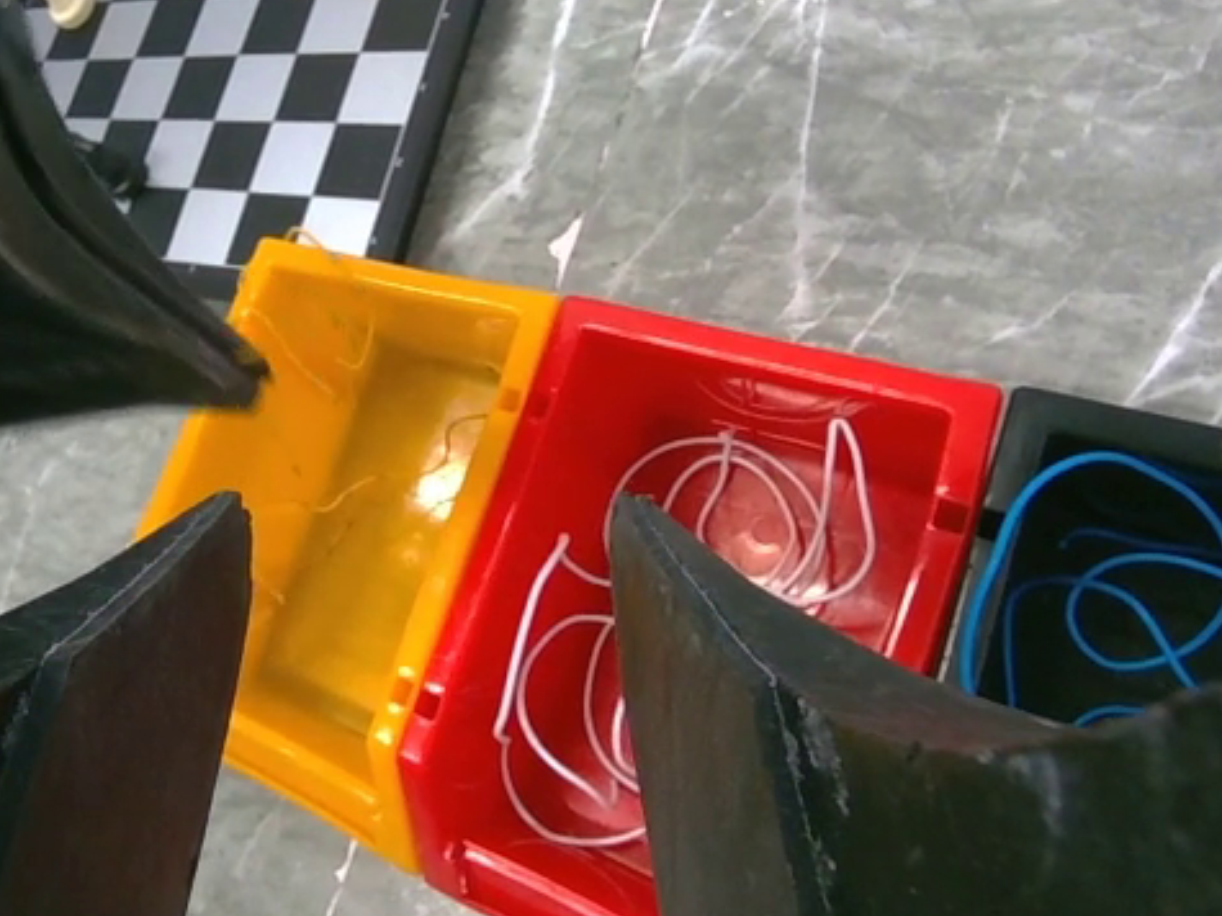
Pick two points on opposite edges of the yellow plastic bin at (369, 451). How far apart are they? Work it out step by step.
Real size: about 17.7 cm
Edges: (260, 777), (386, 265)
Apparent size = sqrt((386 - 260)^2 + (777 - 265)^2) = 527 px
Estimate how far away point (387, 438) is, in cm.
40.3
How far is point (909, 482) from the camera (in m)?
0.292
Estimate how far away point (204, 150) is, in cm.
47.2
